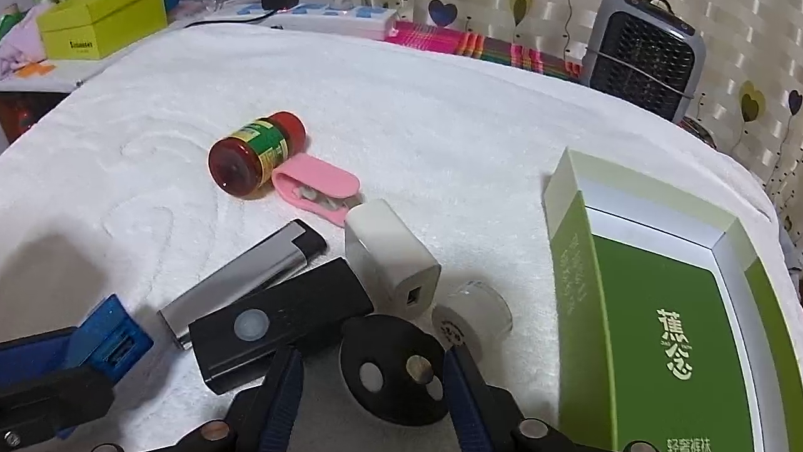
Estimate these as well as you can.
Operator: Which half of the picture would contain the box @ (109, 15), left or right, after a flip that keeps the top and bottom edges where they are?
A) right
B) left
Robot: A) right
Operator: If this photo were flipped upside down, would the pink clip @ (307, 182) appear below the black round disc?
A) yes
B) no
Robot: A) yes
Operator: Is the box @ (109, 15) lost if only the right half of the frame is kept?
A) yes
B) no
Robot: A) yes
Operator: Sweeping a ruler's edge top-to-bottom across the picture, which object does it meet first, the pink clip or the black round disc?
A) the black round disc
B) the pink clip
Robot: B) the pink clip
